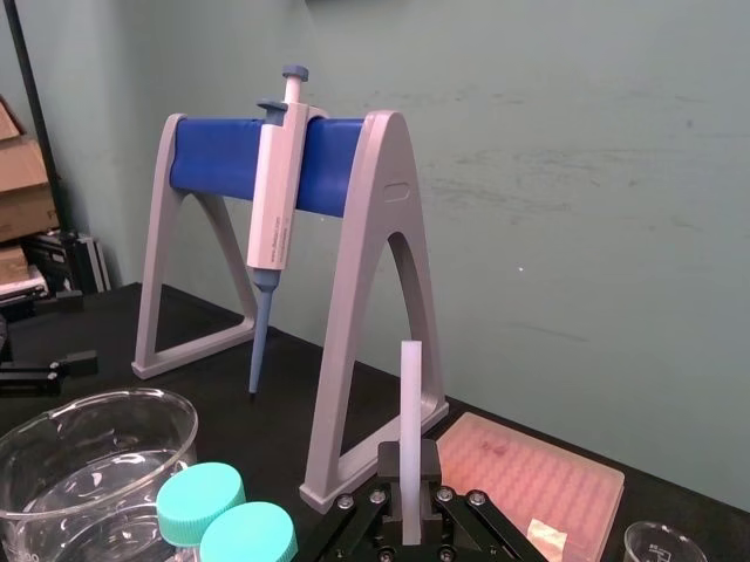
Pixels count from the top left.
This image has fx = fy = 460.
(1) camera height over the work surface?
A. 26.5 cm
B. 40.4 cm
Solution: A. 26.5 cm
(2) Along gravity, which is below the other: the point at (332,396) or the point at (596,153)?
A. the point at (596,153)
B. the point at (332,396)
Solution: B. the point at (332,396)
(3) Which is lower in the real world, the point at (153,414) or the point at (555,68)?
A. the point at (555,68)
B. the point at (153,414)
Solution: B. the point at (153,414)
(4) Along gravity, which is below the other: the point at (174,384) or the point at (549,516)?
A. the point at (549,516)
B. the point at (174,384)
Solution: B. the point at (174,384)
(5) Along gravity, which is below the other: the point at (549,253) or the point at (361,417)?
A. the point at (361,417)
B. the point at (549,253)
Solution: A. the point at (361,417)
